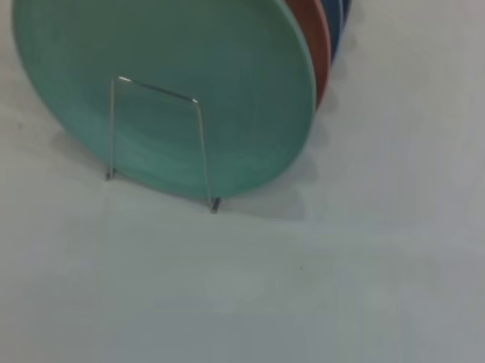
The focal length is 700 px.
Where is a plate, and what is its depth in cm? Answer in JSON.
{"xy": [171, 86], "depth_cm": 48.9}
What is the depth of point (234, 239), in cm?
50.9
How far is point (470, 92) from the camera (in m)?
0.599
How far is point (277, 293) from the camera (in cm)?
48.8
